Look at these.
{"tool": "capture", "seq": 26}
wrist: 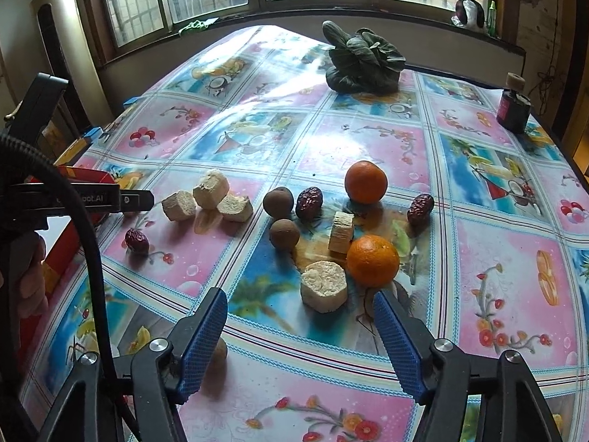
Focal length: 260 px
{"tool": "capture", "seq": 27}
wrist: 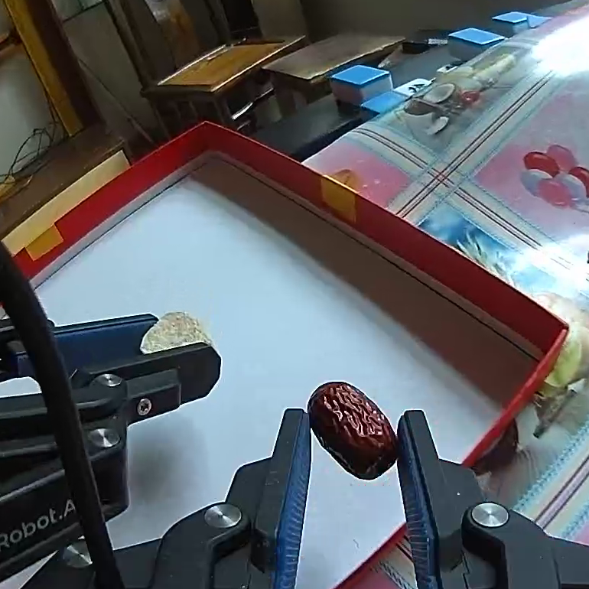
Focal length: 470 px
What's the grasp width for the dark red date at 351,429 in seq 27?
0.018 m

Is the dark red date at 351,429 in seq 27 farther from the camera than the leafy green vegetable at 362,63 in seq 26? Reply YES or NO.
NO

